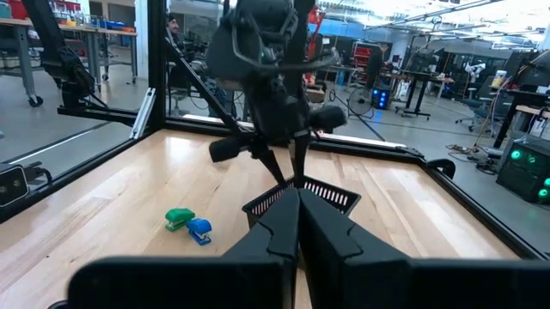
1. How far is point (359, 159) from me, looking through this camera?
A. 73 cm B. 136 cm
A
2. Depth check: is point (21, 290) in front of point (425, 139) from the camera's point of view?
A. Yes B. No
A
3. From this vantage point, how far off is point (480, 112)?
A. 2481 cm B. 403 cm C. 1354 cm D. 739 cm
B
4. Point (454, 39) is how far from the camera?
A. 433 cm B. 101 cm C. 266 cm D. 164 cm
A
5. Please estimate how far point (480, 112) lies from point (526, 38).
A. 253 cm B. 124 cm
B
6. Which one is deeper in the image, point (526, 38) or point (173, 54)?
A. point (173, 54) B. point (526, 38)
B
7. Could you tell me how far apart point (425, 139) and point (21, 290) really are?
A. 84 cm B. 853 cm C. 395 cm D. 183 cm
C
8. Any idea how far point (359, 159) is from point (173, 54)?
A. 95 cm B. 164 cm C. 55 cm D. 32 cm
C
